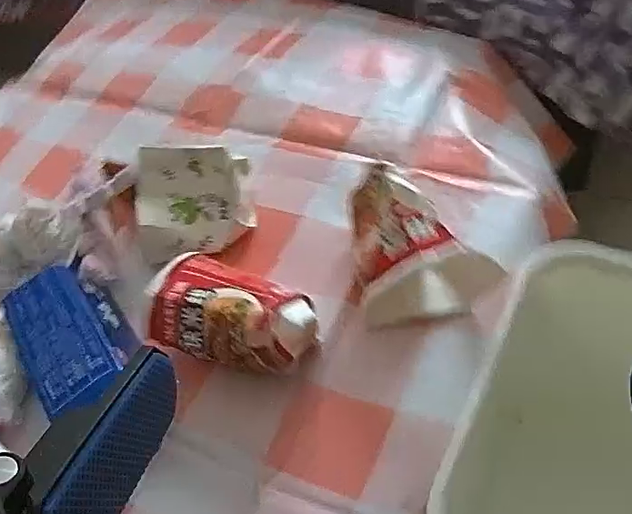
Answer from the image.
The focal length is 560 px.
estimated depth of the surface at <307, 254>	38.1 cm.
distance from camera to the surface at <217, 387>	33.0 cm.
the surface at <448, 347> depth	31.9 cm.
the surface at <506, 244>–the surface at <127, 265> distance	27.0 cm.
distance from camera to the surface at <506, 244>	35.7 cm.
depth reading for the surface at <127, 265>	40.0 cm.
